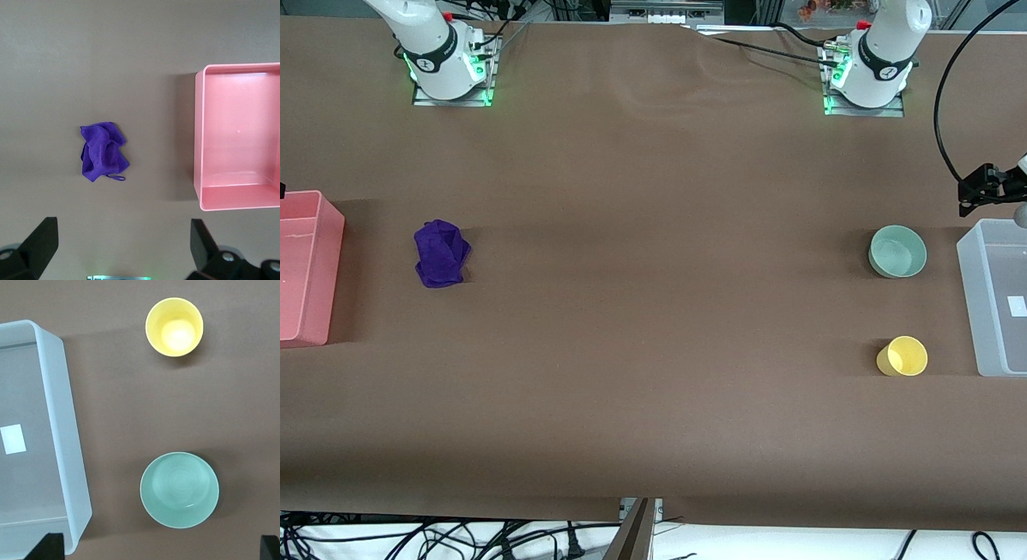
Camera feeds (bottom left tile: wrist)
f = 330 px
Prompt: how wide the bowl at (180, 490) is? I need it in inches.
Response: About 4.9 inches, judging by the image.

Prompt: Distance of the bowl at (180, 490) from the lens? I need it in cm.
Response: About 54.4 centimeters from the camera.

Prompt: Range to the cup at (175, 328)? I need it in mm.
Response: I'd say 509 millimeters.

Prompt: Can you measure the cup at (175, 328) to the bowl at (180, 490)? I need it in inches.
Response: My estimate is 10.2 inches.

